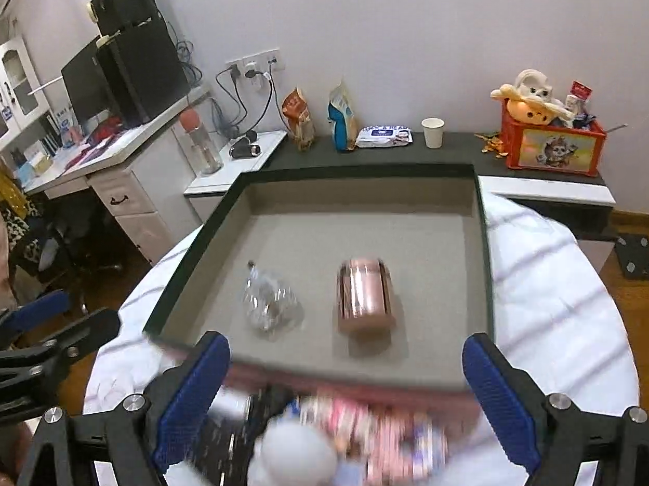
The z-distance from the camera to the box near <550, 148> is 78 cm.
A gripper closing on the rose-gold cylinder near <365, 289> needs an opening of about 4 cm.
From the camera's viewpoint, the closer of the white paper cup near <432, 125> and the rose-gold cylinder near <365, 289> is the rose-gold cylinder.
